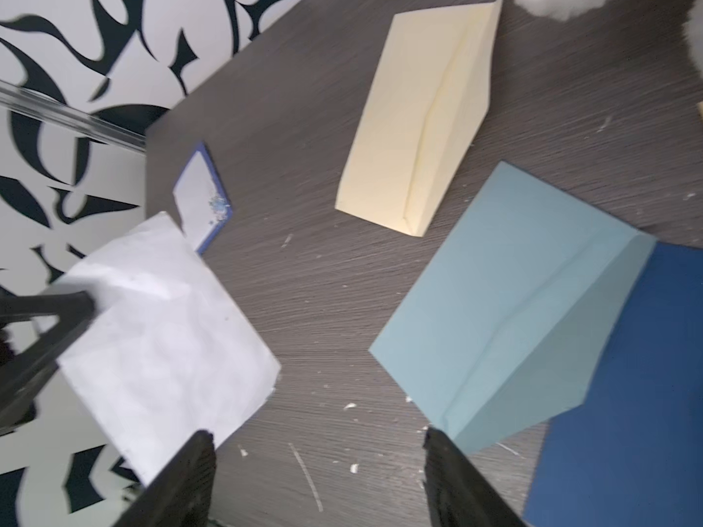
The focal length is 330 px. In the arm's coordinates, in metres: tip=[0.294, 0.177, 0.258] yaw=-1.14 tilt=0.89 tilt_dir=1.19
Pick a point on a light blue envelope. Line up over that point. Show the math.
Light blue envelope: pixel (490, 342)
Going straight down, the gripper lands at: (511, 357)
Offset right in the image ~ -0.016 m
Offset up in the image ~ 0.010 m
Image right, in the arm's axes = (cos(yaw), sin(yaw)) = (cos(-1.14), sin(-1.14)) = (0.418, -0.909)
Image up, in the arm's axes = (-sin(yaw), cos(yaw)) = (0.909, 0.418)
Move = offset right * image right + offset up * image up = -0.016 * (0.418, -0.909) + 0.010 * (0.909, 0.418) = (0.002, 0.019) m
Target = tip + move = (0.294, 0.177) + (0.002, 0.019) = (0.296, 0.196) m
Length of the move = sqrt(0.002**2 + 0.019**2) = 0.019 m
Lined up already (within 0.02 m)? 0.019 < 0.02, so yes
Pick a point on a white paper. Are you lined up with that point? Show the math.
White paper: pixel (171, 368)
Going straight down, the gripper lands at: (511, 357)
Offset right in the image ~ -0.120 m
Offset up in the image ~ 0.005 m (measured in the arm's xy plane; from this camera angle, the point appears below the landing spot)
Image right, in the arm's axes = (cos(yaw), sin(yaw)) = (cos(-1.14), sin(-1.14)) = (0.418, -0.909)
Image up, in the arm's axes = (-sin(yaw), cos(yaw)) = (0.909, 0.418)
Move = offset right * image right + offset up * image up = -0.120 * (0.418, -0.909) + 0.005 * (0.909, 0.418) = (-0.046, 0.111) m
Target = tip + move = (0.294, 0.177) + (-0.046, 0.111) = (0.248, 0.288) m
Length of the move = sqrt((-0.046)**2 + 0.111**2) = 0.120 m
Lined up (within 0.02 m)? 0.120 >= 0.02, so no
